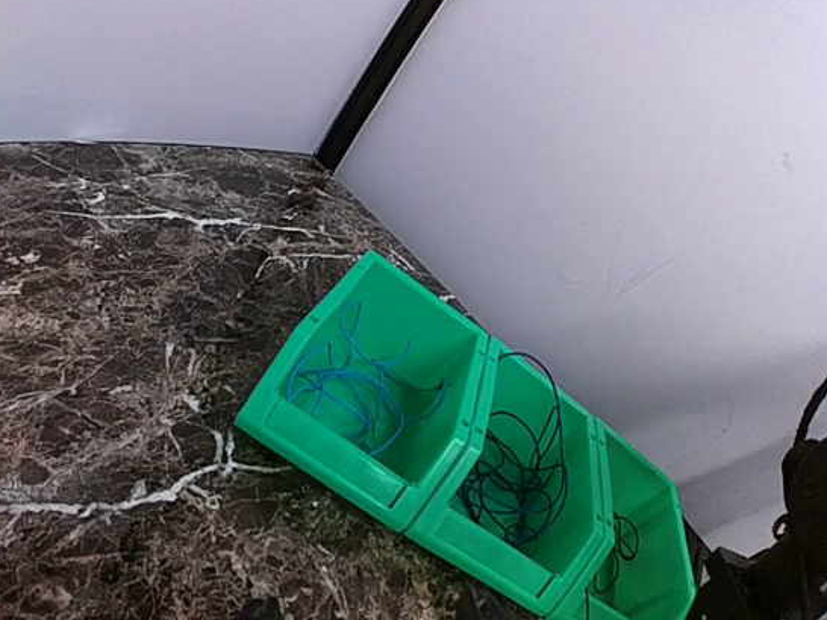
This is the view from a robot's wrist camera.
To fit around the green bin at pixel x=396, y=319, the fingers should spread 0.129m.
